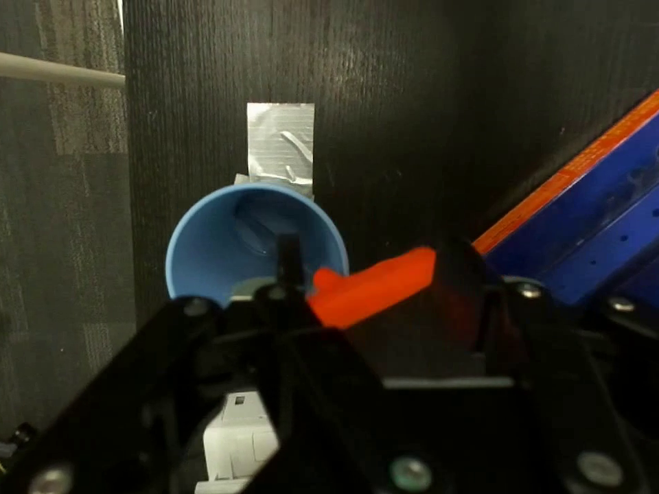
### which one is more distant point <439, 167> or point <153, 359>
point <439, 167>

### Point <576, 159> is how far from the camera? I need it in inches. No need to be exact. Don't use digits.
thirteen inches

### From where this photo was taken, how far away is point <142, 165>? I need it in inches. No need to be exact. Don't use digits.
fourteen inches

